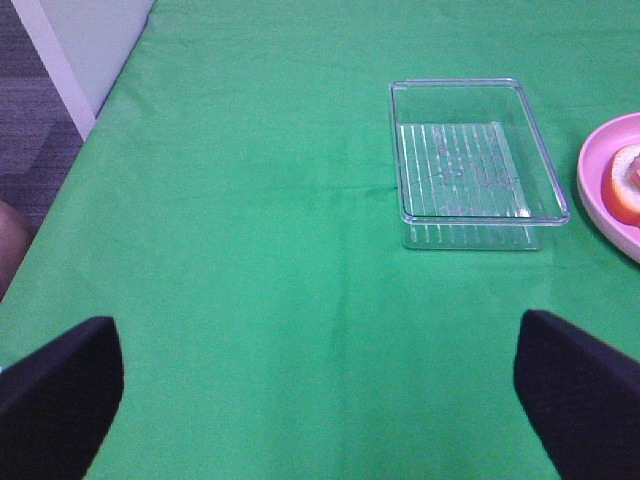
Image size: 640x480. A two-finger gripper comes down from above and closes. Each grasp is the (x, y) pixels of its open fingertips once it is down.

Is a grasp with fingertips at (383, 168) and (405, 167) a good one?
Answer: Yes

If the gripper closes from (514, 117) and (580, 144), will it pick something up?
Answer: No

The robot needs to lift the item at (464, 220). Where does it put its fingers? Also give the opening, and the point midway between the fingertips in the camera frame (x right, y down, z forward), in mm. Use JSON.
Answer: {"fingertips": [[494, 139], [560, 169]], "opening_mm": 68, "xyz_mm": [201, -62, 480]}

